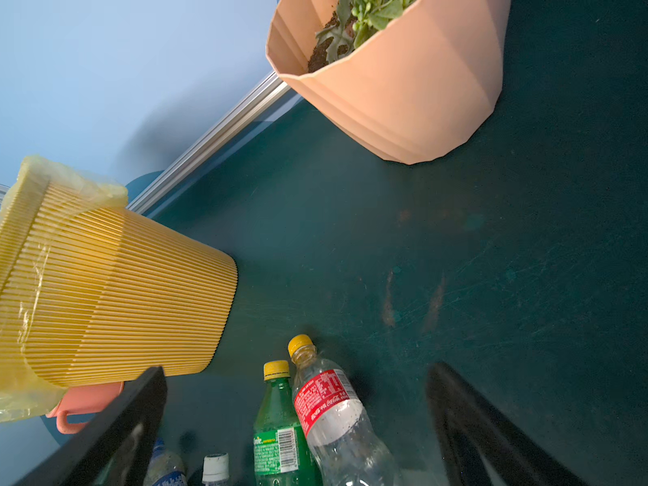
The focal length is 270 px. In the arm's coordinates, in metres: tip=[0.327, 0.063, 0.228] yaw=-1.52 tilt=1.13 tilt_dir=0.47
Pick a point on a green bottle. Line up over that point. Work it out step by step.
Green bottle: pixel (284, 464)
Where the gripper would land: (446, 379)
Offset right in the image ~ -0.146 m
Offset up in the image ~ -0.065 m
Image right, in the arm's axes = (cos(yaw), sin(yaw)) = (cos(-1.52), sin(-1.52)) = (0.051, -0.999)
Image up, in the arm's axes = (-sin(yaw), cos(yaw)) = (0.999, 0.051)
Move = offset right * image right + offset up * image up = -0.146 * (0.051, -0.999) + (-0.065) * (0.999, 0.051) = (-0.072, 0.143) m
New position = tip + move = (0.327, 0.063) + (-0.072, 0.143) = (0.255, 0.206) m
Length of the move = sqrt((-0.072)**2 + 0.143**2) = 0.160 m
Lined up already (within 0.02 m)? 0.160 >= 0.02, so no
